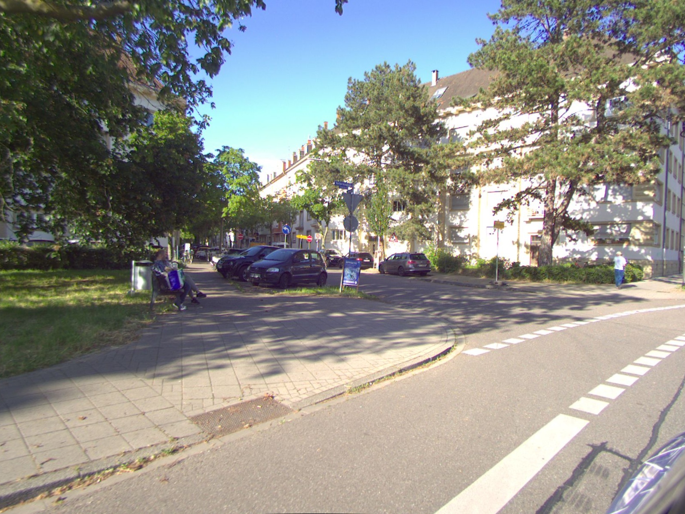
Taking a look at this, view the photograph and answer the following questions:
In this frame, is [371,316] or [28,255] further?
[28,255]

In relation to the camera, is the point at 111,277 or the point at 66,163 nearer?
the point at 66,163

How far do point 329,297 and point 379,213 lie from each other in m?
19.4

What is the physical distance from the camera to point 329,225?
4467 cm

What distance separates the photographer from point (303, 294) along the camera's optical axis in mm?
13658

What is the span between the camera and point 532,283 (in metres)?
21.5

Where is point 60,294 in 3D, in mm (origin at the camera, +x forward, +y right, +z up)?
(10434, -7203, -929)

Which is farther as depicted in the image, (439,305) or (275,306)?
(439,305)

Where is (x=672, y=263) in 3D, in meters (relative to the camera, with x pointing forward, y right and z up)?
(37.57, 27.73, -0.52)

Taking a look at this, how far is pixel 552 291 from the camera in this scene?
61.7 feet

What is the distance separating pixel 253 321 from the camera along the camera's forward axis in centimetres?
781

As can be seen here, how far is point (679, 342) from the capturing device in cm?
778

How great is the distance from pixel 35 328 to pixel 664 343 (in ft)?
32.9

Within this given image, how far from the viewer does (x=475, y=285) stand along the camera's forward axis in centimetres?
2072

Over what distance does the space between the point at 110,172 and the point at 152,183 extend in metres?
1.76

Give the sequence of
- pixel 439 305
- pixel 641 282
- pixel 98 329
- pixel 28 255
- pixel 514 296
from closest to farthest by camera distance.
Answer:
1. pixel 98 329
2. pixel 439 305
3. pixel 514 296
4. pixel 28 255
5. pixel 641 282

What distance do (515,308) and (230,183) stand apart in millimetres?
35329

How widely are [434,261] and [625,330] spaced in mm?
21797

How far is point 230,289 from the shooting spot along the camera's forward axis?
1376cm

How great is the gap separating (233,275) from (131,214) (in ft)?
17.6

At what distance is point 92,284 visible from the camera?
13465 mm

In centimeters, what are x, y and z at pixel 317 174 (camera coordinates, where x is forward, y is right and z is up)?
(4127, -247, 773)

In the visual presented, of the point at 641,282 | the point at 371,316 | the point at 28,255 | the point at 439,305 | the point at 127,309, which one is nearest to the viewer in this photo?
the point at 127,309
